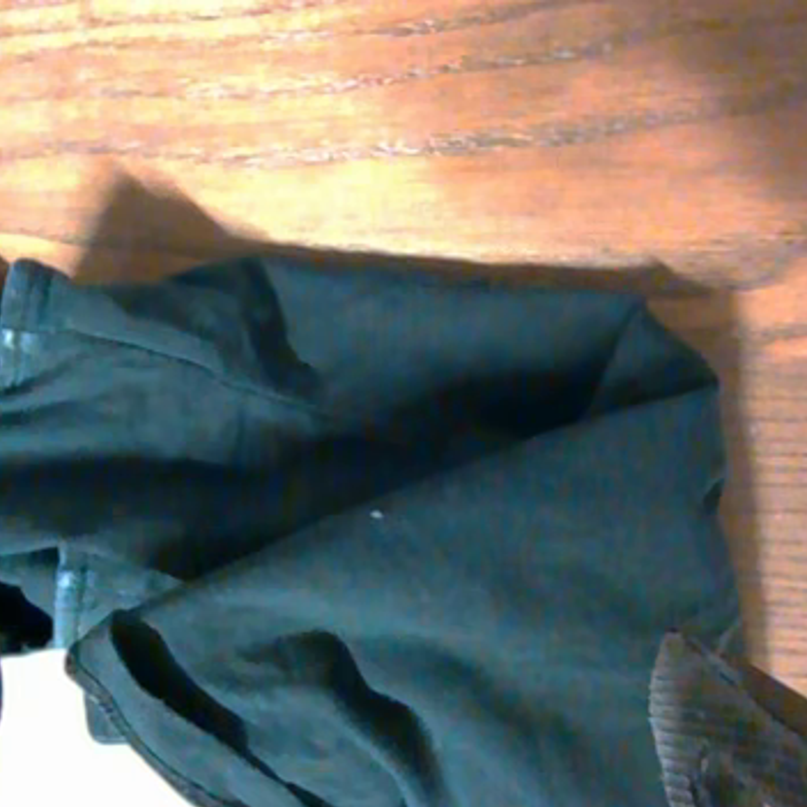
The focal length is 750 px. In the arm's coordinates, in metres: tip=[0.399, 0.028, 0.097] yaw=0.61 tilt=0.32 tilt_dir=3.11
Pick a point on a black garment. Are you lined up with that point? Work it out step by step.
Black garment: at (325, 486)
Spot straight below the gripper: (426, 464)
Gap right in the image ≈ -0.025 m
Gap up in the image ≈ -0.006 m
Image right, in the arm's axes = (cos(yaw), sin(yaw)) = (cos(0.61), sin(0.61)) = (0.820, 0.573)
Image up, in the arm's axes = (-sin(yaw), cos(yaw)) = (-0.573, 0.820)
Move = gap right · image right + gap up · image up = -0.025 · (0.820, 0.573) + (-0.006) · (-0.573, 0.820) = (-0.017, -0.019) m
New position = tip + move = (0.399, 0.028) + (-0.017, -0.019) = (0.382, 0.009) m
Distance to move = √((-0.017)² + (-0.019)²) = 0.025 m
Lined up (within 0.02 m)? 0.025 ≥ 0.02, so no
